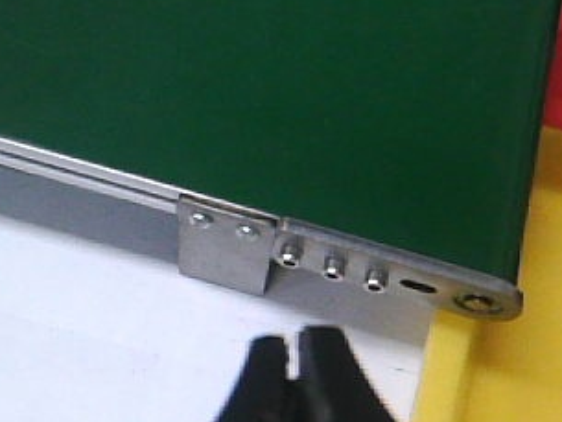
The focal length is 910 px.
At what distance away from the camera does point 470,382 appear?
0.339 m

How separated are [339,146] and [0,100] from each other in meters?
0.111

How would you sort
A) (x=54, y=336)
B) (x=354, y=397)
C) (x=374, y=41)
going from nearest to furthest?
(x=354, y=397), (x=374, y=41), (x=54, y=336)

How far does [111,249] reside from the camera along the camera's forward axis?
0.352 metres

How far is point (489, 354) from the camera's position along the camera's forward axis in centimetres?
34.4

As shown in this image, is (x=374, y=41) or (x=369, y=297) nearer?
(x=374, y=41)

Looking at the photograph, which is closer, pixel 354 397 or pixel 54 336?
pixel 354 397

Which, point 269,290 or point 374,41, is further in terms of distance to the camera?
point 269,290

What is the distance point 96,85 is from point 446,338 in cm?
14.6

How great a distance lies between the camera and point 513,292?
28.3 centimetres

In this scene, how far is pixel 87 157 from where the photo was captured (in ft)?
0.948

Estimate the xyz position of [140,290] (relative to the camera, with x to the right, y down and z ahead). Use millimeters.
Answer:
(-53, 30, 347)

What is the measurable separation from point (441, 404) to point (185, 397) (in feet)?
0.300

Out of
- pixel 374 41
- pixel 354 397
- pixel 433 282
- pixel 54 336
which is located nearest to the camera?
pixel 354 397

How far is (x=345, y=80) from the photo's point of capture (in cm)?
30.9

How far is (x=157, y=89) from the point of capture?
301 mm

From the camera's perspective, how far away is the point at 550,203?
0.372m

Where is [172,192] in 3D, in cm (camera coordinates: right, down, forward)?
(-3.5, -0.6, 28.9)

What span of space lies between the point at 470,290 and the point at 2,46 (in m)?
0.173

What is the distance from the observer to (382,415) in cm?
9.1

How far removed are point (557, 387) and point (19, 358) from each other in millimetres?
197

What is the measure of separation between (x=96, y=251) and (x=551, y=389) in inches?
7.02

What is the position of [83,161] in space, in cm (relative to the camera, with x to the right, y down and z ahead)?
(-6.3, -1.6, 28.9)
